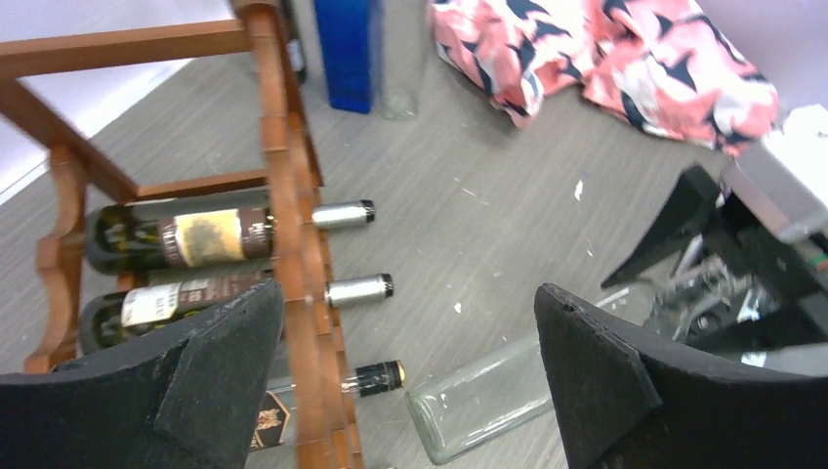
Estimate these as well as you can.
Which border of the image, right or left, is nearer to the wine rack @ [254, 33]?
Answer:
left
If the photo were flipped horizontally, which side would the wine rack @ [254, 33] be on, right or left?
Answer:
right
